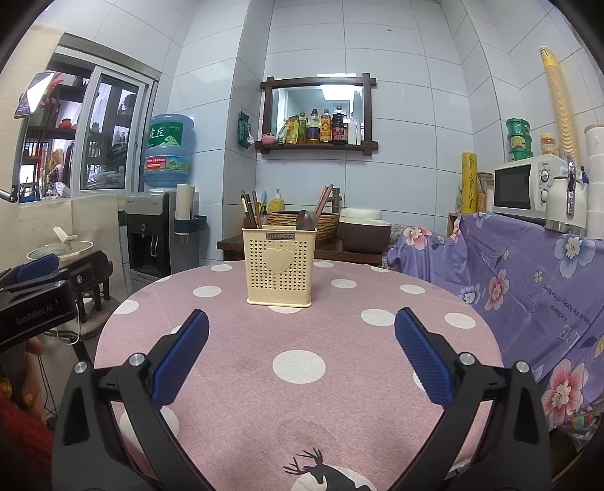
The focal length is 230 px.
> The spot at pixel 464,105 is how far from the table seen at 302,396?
1.815 m
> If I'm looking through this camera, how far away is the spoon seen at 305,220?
0.467 m
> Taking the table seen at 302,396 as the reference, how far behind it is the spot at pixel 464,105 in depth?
0.865 m
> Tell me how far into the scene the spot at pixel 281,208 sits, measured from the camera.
1.451 m
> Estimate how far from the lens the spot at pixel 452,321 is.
0.373 m
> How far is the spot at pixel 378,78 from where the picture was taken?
1.199 m
